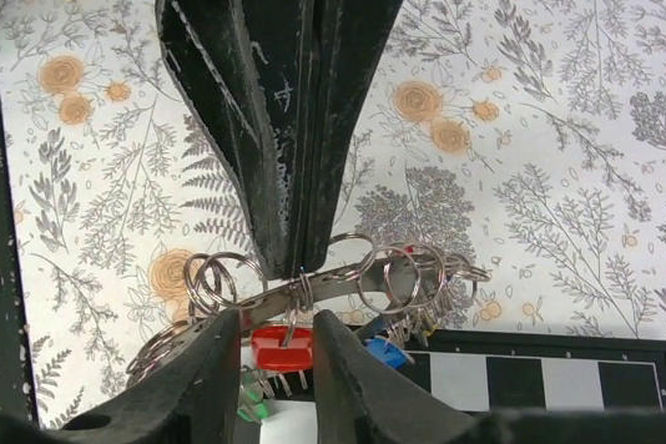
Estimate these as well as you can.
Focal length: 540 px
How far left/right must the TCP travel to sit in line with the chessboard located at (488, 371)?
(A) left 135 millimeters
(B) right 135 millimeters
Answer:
(B)
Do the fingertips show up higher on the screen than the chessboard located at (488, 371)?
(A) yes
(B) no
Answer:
(A)
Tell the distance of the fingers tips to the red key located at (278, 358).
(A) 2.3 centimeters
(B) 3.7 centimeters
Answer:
(B)
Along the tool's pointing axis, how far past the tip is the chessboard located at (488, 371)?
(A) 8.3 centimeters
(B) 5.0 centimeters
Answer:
(A)
